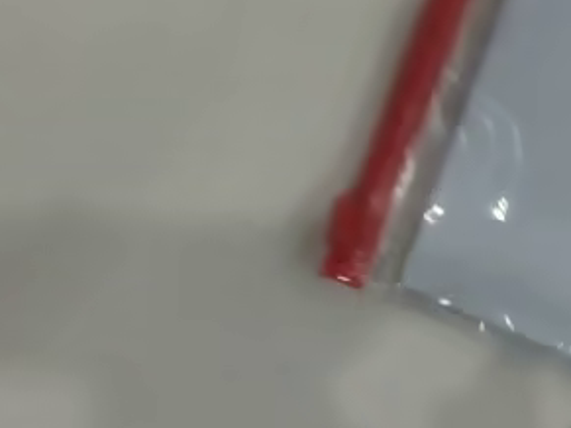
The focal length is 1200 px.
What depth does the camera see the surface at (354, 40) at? 273 mm
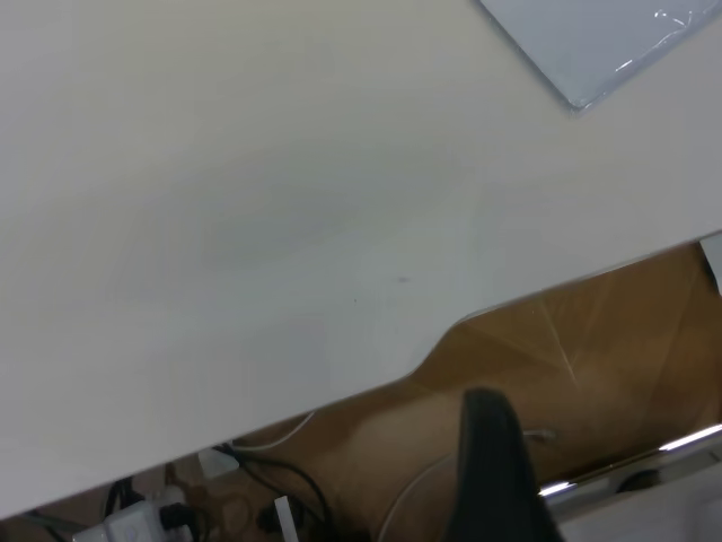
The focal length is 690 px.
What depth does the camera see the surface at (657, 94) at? 485 mm
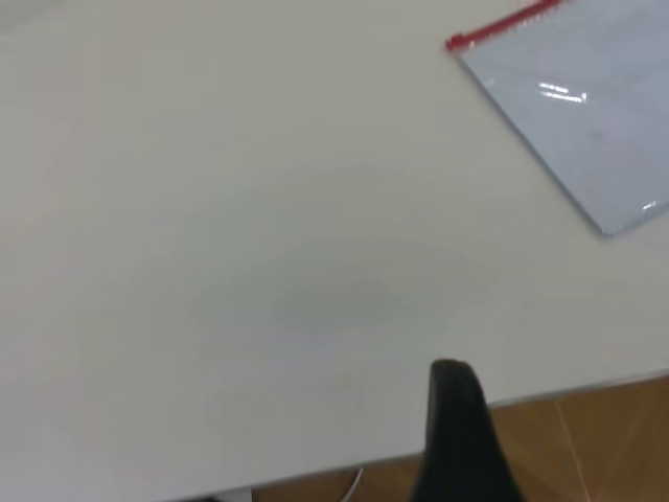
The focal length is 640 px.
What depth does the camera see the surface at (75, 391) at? 470 mm
